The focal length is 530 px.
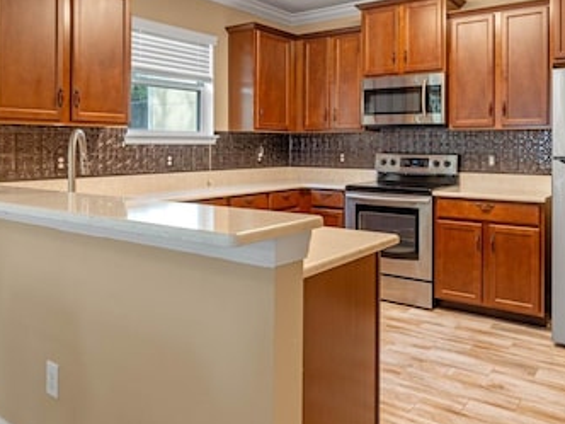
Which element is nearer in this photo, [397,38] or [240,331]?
[240,331]

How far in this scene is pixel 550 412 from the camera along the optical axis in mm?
2532

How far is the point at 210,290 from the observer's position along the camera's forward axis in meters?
1.50

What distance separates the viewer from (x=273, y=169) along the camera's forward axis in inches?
215

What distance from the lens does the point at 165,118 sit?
4411 millimetres

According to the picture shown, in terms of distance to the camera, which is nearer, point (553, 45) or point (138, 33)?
point (553, 45)

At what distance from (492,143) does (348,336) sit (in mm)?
3151

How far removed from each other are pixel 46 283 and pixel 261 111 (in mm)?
3096

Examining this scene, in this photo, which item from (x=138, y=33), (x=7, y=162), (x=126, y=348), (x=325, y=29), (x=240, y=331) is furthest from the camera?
(x=325, y=29)

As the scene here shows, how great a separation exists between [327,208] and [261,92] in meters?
1.22

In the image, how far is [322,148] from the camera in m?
5.45

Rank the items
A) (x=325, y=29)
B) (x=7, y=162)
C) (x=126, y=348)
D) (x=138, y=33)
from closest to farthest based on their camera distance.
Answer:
(x=126, y=348) < (x=7, y=162) < (x=138, y=33) < (x=325, y=29)

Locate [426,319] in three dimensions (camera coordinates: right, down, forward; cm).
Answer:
(106, 78, 394)

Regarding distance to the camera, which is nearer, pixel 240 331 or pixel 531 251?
pixel 240 331

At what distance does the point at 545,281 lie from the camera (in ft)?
12.3

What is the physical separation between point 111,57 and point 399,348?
2.59m

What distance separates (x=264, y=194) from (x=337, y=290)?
2798 millimetres

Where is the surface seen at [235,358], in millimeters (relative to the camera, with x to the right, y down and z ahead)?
(-121, 384, 1453)

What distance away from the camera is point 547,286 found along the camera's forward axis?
3843 millimetres

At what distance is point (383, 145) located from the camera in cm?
498

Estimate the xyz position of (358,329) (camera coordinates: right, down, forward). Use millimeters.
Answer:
(265, 400, 1858)

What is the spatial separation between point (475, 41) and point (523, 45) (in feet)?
1.19

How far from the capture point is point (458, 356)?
322 centimetres
